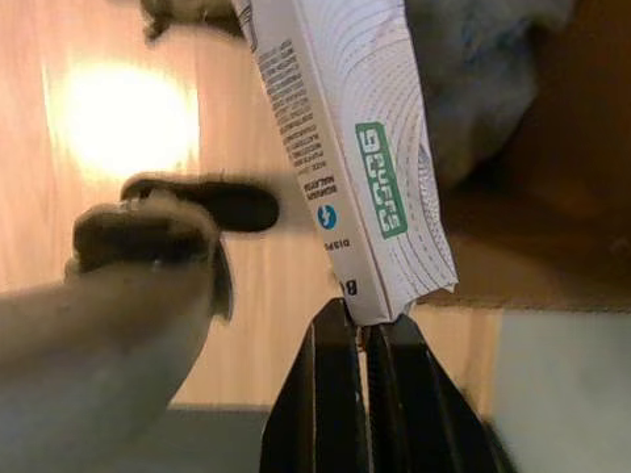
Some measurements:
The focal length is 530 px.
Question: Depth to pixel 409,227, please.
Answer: 9.9cm.

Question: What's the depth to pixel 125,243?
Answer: 29.7cm.

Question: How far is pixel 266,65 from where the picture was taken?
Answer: 9.2cm.

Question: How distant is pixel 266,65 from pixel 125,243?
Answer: 23.0cm.

